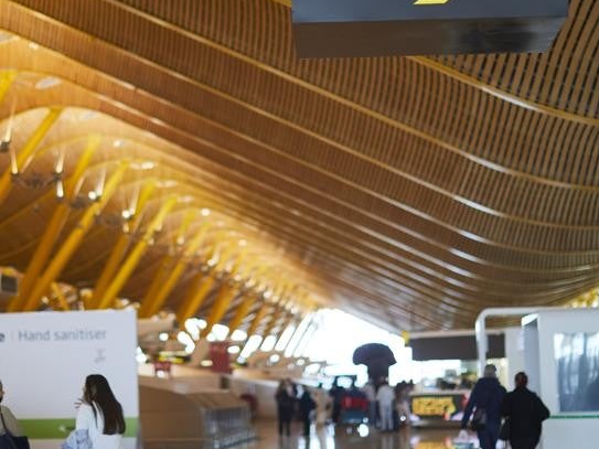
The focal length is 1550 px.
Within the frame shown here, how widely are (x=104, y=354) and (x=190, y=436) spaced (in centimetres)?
1336

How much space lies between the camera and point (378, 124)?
3018 centimetres

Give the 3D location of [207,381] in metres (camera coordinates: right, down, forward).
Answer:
(-2.94, 5.03, 49.58)

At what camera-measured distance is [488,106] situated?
25695mm

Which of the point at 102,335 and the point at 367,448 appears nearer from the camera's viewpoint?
the point at 102,335

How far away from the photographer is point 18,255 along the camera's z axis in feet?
248

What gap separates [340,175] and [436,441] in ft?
21.4

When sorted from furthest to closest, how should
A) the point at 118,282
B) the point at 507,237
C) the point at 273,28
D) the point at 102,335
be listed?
the point at 118,282 > the point at 507,237 > the point at 273,28 > the point at 102,335

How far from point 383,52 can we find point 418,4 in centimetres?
77

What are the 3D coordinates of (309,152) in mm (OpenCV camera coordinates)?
(219, -1603, 34605)

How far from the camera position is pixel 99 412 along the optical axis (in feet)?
33.1

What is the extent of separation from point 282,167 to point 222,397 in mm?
6054

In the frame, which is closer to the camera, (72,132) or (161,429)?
(161,429)

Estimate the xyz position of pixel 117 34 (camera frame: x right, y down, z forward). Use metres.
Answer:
(-3.39, -3.53, 28.67)

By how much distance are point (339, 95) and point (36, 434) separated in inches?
401

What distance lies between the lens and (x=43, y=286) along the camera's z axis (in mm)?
60019

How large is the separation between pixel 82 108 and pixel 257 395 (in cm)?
1995

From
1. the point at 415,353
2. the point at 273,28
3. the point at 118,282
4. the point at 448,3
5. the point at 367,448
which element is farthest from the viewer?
the point at 118,282

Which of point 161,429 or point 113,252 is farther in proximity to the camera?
point 113,252

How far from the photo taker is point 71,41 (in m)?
34.3

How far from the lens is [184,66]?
94.1 ft

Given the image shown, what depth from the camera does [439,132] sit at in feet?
87.8

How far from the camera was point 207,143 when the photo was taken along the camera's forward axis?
129 ft
